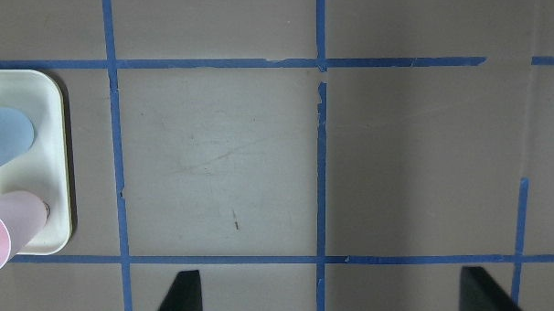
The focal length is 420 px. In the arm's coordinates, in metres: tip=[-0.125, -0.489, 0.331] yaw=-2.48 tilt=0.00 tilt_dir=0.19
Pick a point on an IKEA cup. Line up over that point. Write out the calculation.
IKEA cup: pixel (23, 210)
Where the gripper would land: (309, 142)
Offset right in the picture ≈ -0.318 m
Offset up in the picture ≈ -0.065 m
Picture right, in the arm's axes = (cos(yaw), sin(yaw)) = (cos(-2.48), sin(-2.48)) = (-0.789, -0.614)
Picture up, in the arm's axes = (-sin(yaw), cos(yaw)) = (0.614, -0.789)
Move = offset right * picture right + offset up * picture up = -0.318 * (-0.789, -0.614) + (-0.065) * (0.614, -0.789) = (0.211, 0.247) m
Target = tip + move = (-0.125, -0.489) + (0.211, 0.247) = (0.086, -0.242) m
Distance to move = sqrt(0.211^2 + 0.247^2) = 0.325 m
Lined up already (within 0.02 m)? 0.325 >= 0.02, so no
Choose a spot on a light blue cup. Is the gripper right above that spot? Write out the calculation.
Light blue cup: pixel (16, 132)
Where the gripper would land: (309, 142)
Offset right in the picture ≈ -0.320 m
Offset up in the picture ≈ 0.022 m
Picture right, in the arm's axes = (cos(yaw), sin(yaw)) = (cos(-2.48), sin(-2.48)) = (-0.789, -0.614)
Picture up, in the arm's axes = (-sin(yaw), cos(yaw)) = (0.614, -0.789)
Move = offset right * picture right + offset up * picture up = -0.320 * (-0.789, -0.614) + 0.022 * (0.614, -0.789) = (0.266, 0.179) m
Target = tip + move = (-0.125, -0.489) + (0.266, 0.179) = (0.141, -0.310) m
Distance to move = sqrt(0.266^2 + 0.179^2) = 0.321 m
Lined up (within 0.02 m)? 0.321 >= 0.02, so no
